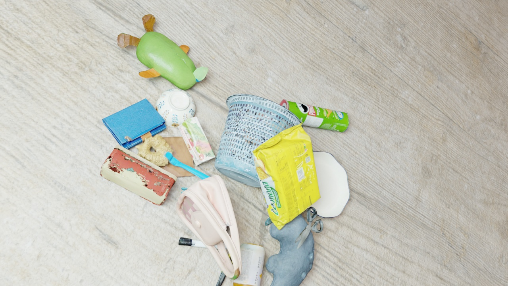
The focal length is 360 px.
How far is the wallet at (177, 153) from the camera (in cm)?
98.1
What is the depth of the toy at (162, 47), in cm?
103.6
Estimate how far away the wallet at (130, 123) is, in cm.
96.2
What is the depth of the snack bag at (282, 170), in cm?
92.8
